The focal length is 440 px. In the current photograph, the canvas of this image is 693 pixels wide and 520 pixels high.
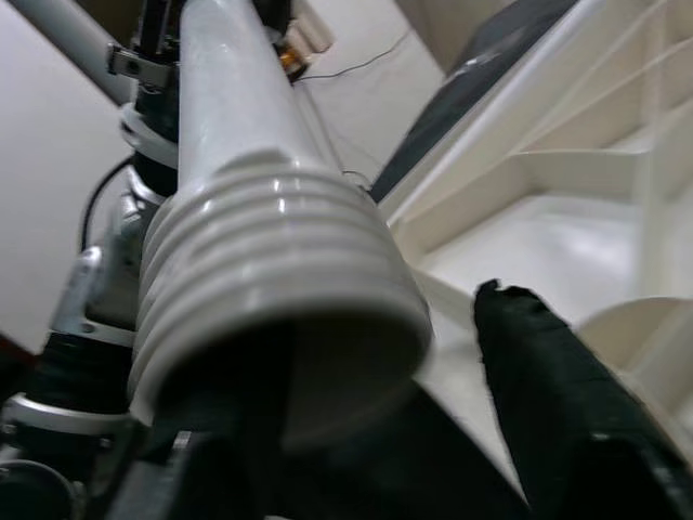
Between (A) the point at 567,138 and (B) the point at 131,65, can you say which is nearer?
(B) the point at 131,65

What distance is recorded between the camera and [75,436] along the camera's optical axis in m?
0.24

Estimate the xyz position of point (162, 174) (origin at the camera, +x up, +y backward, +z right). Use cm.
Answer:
(4.7, -24.5, -10.4)

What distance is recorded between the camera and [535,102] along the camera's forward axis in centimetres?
36.9

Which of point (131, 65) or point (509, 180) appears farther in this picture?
point (509, 180)

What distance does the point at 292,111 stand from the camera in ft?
0.36

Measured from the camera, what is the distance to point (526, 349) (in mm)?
75

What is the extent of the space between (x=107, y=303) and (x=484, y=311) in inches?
9.37

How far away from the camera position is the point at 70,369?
0.25 metres

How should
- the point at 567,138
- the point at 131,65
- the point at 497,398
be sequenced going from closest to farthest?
the point at 497,398 → the point at 131,65 → the point at 567,138

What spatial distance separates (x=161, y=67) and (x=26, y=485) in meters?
0.23

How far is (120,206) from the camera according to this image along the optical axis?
0.834ft

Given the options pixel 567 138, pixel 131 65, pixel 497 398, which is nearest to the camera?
pixel 497 398

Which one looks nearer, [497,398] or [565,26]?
[497,398]

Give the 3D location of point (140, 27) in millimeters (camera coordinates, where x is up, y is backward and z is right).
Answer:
(112, -211, -101)

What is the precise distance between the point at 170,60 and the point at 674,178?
0.848ft

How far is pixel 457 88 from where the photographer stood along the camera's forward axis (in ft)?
2.10

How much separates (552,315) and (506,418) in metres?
0.02

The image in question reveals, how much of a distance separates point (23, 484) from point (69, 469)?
0.02m

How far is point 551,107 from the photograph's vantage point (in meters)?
0.36

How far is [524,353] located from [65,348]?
0.862ft

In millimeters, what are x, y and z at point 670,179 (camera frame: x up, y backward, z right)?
(40, -220, 163)

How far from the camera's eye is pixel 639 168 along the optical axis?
0.759 ft
